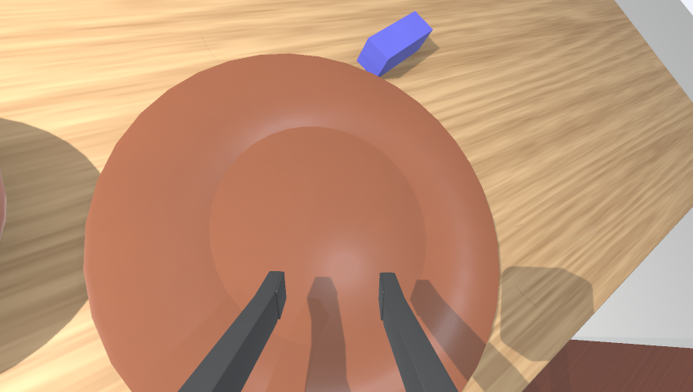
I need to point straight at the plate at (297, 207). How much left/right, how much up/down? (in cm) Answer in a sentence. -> The in-plane displacement between the gripper axis and the plate at (297, 207) amounts to 2.8 cm left and 1.4 cm up.
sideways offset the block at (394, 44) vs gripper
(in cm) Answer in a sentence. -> The TCP must translate sideways to align with the block at (394, 44), by 4.5 cm right.
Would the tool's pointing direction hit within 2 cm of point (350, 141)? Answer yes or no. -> no
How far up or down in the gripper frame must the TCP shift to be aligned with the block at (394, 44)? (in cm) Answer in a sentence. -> In the gripper frame, the block at (394, 44)'s up/down displacement from the approach line is 12.2 cm up.
